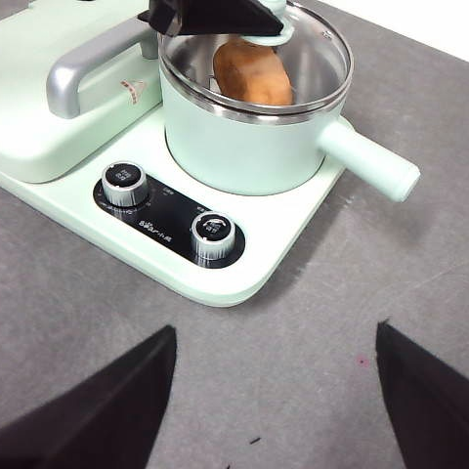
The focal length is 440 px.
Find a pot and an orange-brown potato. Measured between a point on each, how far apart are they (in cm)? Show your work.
Pot: pixel (249, 136), depth ≈ 32.8 cm
Orange-brown potato: pixel (252, 73), depth ≈ 35.5 cm
Difference in the image plane ≈ 5.6 cm
Depth difference = 35.5 - 32.8 = 2.7 cm
Distance = sqrt(difference in the image plane^2 + depth difference^2) = sqrt(5.6^2 + 2.7^2) = 6.2 cm
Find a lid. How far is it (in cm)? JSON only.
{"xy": [321, 59], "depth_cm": 38.4}
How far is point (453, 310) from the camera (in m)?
0.41
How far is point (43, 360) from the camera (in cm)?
33.0
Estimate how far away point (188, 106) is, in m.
0.33
